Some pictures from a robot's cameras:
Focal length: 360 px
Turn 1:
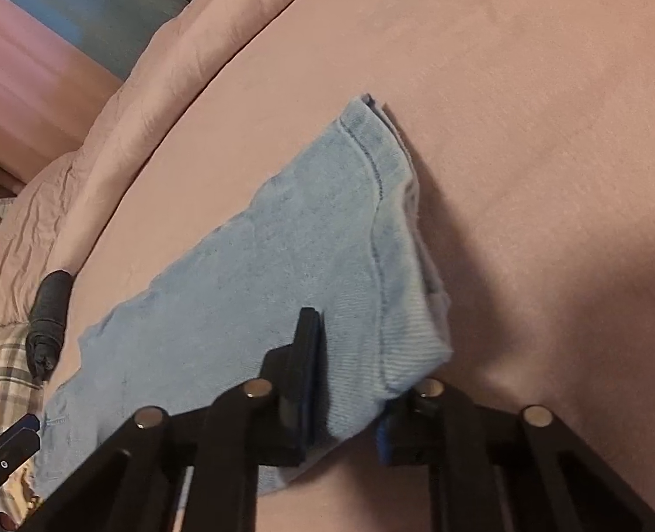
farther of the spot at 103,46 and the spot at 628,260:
the spot at 103,46
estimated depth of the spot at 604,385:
3.4 inches
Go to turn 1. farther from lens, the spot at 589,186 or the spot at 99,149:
the spot at 99,149
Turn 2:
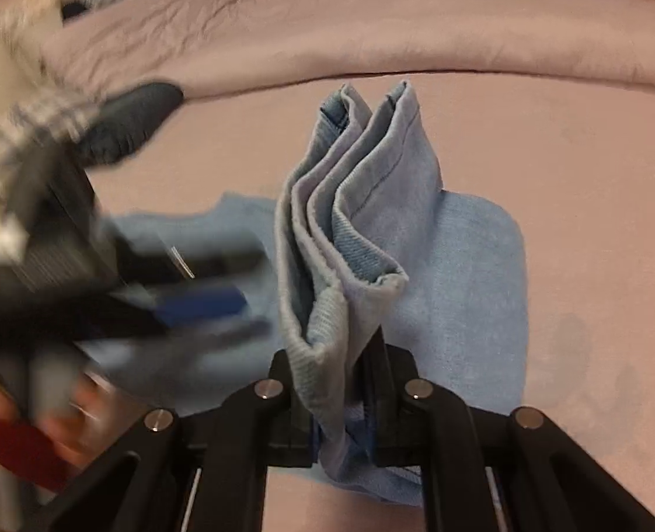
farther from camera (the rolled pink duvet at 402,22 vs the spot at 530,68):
the rolled pink duvet at 402,22
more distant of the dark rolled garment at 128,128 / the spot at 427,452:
the dark rolled garment at 128,128
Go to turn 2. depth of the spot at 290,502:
7.6 inches
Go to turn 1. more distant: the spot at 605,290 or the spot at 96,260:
the spot at 96,260
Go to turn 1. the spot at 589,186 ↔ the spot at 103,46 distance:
60.2 inches
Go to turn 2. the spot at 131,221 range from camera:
16.9 inches
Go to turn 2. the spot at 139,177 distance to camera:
20.9 inches
